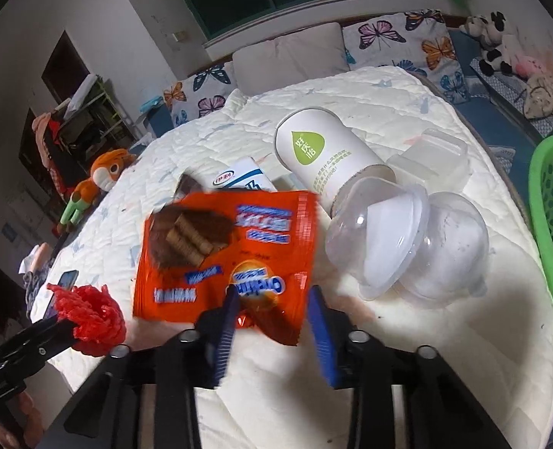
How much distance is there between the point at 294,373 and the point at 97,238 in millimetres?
463

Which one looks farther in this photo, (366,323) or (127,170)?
(127,170)

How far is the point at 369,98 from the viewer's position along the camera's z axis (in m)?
0.310

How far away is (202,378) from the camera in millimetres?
65

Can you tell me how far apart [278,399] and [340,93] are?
0.431 meters

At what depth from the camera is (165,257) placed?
12.4cm

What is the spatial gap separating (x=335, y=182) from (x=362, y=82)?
0.363 metres

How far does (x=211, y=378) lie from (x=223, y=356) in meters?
0.012

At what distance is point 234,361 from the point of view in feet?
0.439

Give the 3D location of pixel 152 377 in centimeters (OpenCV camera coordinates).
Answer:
(-4.3, 5.3, 6.1)

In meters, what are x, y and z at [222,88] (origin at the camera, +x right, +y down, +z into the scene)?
(-0.286, -0.740, 1.097)

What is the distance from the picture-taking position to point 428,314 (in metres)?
0.107

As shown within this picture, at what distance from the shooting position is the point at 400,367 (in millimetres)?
62

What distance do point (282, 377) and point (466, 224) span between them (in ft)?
0.444

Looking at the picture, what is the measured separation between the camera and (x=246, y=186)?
18.0cm

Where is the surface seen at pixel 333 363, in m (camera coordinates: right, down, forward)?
(0.019, 0.046, 0.067)

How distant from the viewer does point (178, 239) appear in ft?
0.410

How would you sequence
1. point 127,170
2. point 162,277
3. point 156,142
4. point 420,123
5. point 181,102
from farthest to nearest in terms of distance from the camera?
point 181,102 > point 156,142 > point 127,170 > point 420,123 > point 162,277

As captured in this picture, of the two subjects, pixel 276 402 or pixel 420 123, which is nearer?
pixel 276 402

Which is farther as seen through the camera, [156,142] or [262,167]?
[156,142]

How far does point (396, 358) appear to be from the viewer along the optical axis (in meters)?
0.066

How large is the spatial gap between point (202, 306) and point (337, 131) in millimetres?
142

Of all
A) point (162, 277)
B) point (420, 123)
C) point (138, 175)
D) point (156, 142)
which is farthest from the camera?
point (156, 142)
